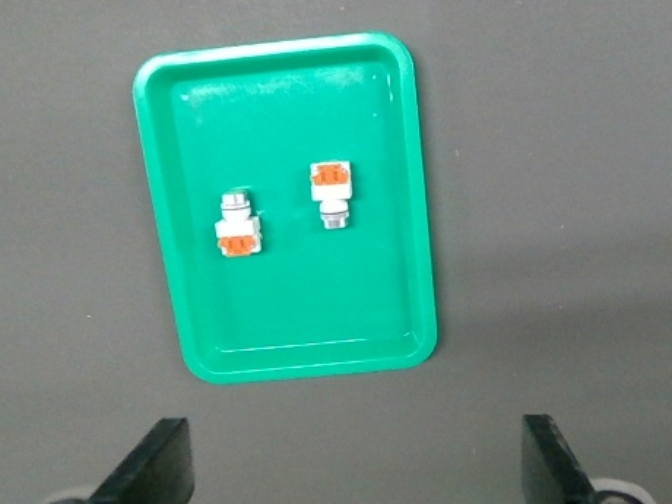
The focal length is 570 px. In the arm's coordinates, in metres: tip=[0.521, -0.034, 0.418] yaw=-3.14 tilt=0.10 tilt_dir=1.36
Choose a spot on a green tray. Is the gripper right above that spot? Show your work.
Green tray: at (339, 300)
Where the gripper would land: (393, 224)
Error right in the picture ≈ -0.058 m
Error up in the picture ≈ -0.080 m
Picture right, in the arm's axes = (cos(yaw), sin(yaw)) = (cos(-3.14), sin(-3.14)) = (-1.000, -0.002)
Picture up, in the arm's axes = (-sin(yaw), cos(yaw)) = (0.002, -1.000)
Move = error right × picture right + error up × picture up = -0.058 × (-1.000, -0.002) + (-0.080) × (0.002, -1.000) = (0.058, 0.080) m
Goal = tip + move = (0.521, -0.034) + (0.058, 0.080) = (0.579, 0.046) m
Length of the move = √(0.058² + 0.080²) = 0.099 m
Lined up (within 0.02 m)? 0.099 ≥ 0.02, so no
